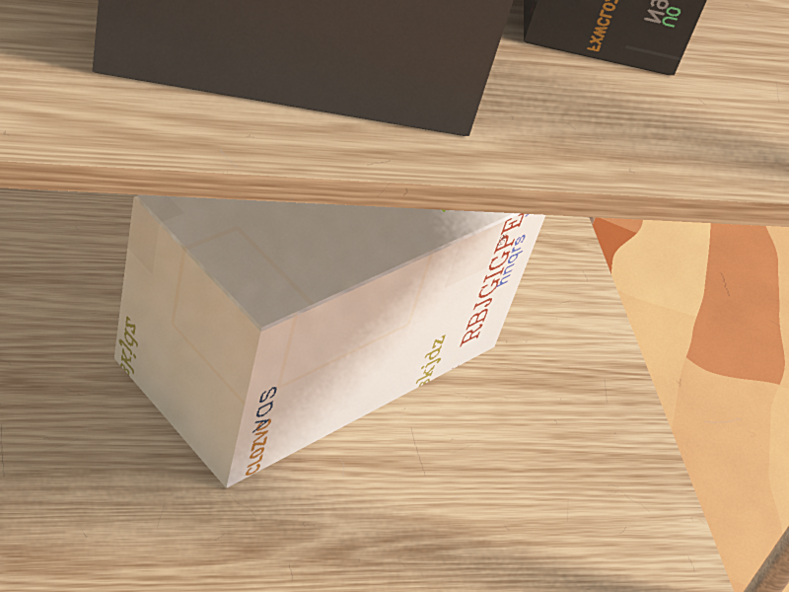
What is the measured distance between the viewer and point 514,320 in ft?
1.850

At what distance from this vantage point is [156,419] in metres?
0.489

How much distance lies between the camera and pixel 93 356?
1.650ft

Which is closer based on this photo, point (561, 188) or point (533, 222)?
point (561, 188)

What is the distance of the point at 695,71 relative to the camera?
37.3 cm

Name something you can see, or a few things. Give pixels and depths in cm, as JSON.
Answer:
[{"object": "box", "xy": [304, 313], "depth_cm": 43.2}]

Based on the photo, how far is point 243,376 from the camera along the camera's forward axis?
1.441 feet

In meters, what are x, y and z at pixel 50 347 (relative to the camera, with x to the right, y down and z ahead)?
(-0.121, 0.018, 0.502)

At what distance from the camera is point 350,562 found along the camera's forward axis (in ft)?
1.525

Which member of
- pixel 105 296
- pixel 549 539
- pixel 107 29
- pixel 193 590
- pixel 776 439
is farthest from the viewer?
pixel 776 439

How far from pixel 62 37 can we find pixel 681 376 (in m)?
0.326

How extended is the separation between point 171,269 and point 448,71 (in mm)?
162

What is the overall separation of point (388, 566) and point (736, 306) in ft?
0.734

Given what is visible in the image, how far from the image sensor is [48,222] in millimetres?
546

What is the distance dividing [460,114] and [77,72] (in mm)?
86

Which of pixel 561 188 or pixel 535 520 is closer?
pixel 561 188

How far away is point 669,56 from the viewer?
36.4 cm

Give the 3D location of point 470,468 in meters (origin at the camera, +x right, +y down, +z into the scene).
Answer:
(0.027, 0.061, 0.505)
